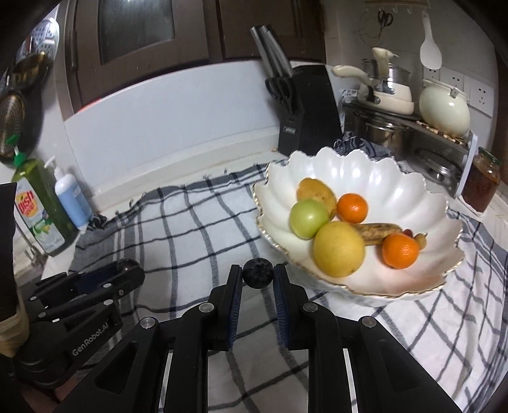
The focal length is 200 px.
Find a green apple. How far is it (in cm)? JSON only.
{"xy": [308, 219], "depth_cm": 22.0}
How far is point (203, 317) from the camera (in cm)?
6.8
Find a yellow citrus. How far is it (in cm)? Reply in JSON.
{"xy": [338, 253], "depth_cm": 17.1}
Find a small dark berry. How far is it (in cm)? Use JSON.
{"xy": [258, 276], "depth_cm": 12.3}
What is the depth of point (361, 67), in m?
0.437
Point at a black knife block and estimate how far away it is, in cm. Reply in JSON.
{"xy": [306, 108], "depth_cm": 36.3}
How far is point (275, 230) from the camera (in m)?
0.225
